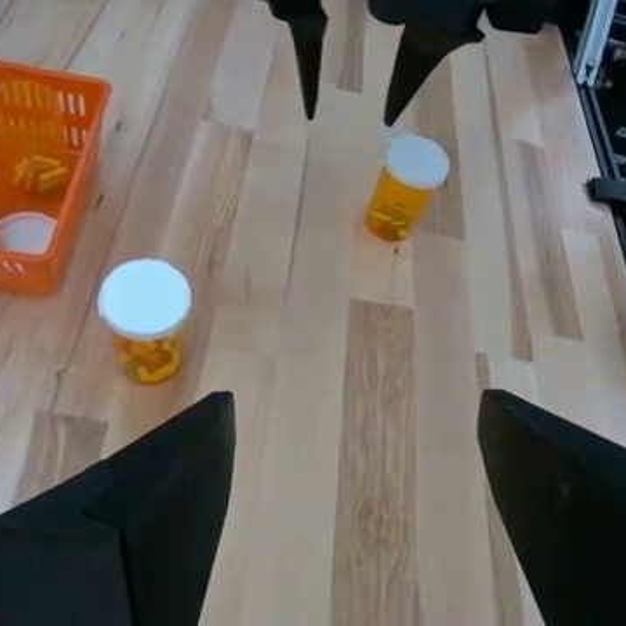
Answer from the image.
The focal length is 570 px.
1. Pulling the round white cap near (418, 162) toward the side edge of the photo it's closest to: right or left?
1) left
2) right
2) right
2. If the arm picks up the round white cap near (418, 162) and sets it down on the pill bottle near (143, 293), is its sideways motion in the image rightward?
1) no
2) yes
1) no
